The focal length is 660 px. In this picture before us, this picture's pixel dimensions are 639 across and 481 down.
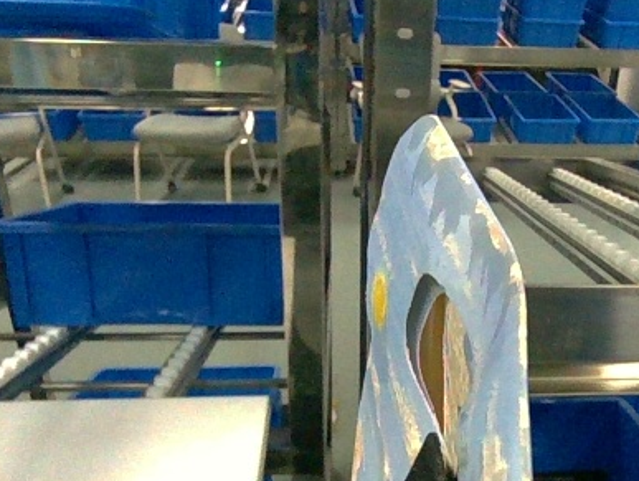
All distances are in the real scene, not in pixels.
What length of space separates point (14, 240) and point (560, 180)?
1004 mm

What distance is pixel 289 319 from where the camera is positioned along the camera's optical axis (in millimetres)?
655

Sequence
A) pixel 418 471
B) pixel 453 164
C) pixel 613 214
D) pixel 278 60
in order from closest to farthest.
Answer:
1. pixel 418 471
2. pixel 453 164
3. pixel 278 60
4. pixel 613 214

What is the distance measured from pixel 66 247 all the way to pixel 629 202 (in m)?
0.903

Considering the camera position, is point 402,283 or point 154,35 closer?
point 402,283

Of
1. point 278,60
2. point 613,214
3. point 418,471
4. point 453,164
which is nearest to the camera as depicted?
point 418,471

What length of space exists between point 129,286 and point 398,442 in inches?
41.31

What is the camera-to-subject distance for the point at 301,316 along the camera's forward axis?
25.87 inches

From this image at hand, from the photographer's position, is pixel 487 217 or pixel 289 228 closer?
pixel 487 217

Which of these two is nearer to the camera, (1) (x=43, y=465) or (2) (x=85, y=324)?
(1) (x=43, y=465)

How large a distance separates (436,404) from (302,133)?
49.3 centimetres

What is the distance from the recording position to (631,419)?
1057 mm

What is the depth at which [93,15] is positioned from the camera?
564 mm

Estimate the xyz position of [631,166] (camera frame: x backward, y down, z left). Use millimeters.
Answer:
(-1370, -161, -669)

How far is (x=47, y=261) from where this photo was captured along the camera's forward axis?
1112 millimetres

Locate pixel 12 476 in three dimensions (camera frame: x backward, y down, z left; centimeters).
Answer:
(-59.1, 20.9, 26.8)

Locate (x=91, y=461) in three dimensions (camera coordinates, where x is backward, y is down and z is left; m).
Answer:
(-0.605, 0.202, 0.206)

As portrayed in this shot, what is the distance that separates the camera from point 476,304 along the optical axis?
0.083 metres

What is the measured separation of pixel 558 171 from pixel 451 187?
1.347 metres

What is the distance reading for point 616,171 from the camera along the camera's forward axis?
1.228 m

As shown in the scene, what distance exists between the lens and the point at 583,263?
0.791 m

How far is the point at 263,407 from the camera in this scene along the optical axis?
678 mm

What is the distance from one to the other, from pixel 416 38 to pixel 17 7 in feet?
1.036
